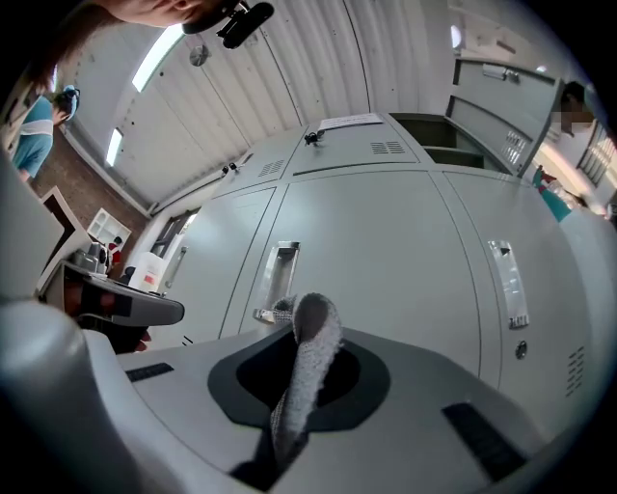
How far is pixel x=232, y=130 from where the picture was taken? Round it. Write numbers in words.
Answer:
Fifty-two inches
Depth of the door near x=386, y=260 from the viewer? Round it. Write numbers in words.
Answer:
Six inches
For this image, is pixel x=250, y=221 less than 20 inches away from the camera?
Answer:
Yep
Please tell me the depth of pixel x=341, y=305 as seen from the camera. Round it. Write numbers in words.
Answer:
Five inches
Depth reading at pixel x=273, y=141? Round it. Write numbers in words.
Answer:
Twenty inches
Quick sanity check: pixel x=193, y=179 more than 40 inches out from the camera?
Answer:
Yep
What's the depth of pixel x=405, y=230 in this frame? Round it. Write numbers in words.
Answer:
Six inches
